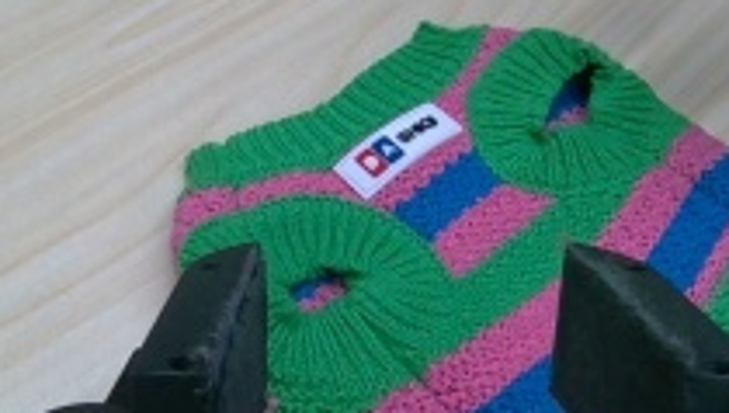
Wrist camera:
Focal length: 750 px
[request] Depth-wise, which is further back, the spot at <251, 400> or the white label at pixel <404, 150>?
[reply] the white label at pixel <404, 150>
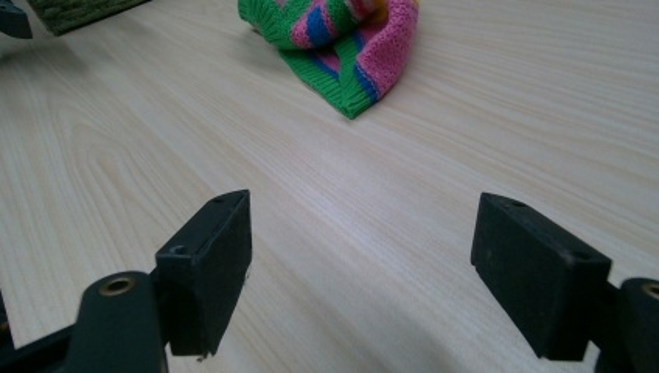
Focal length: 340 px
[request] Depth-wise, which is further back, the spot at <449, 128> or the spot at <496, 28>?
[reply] the spot at <496, 28>
